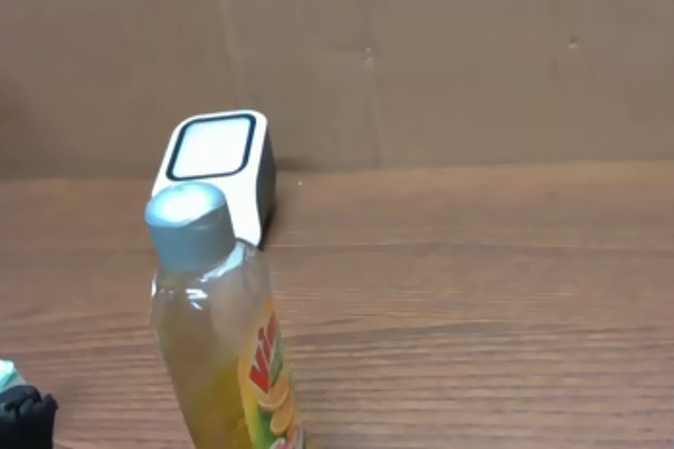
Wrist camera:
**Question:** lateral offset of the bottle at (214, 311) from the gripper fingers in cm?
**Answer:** 6.5 centimetres left

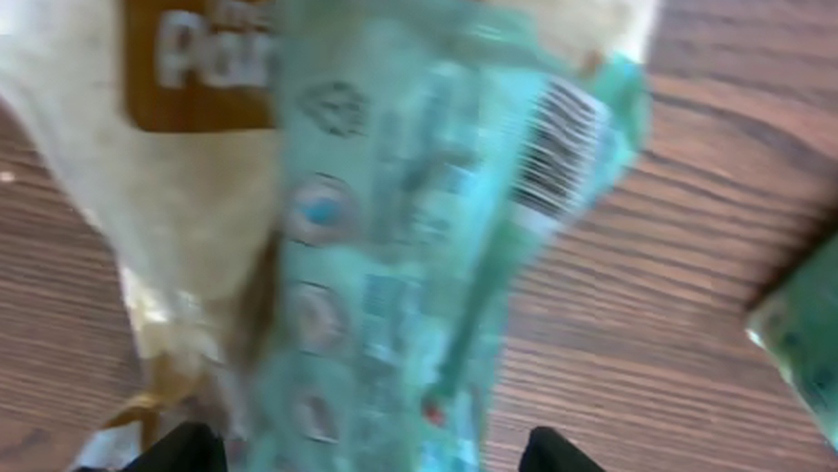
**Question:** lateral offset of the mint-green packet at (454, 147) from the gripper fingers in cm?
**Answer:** 1.7 centimetres right

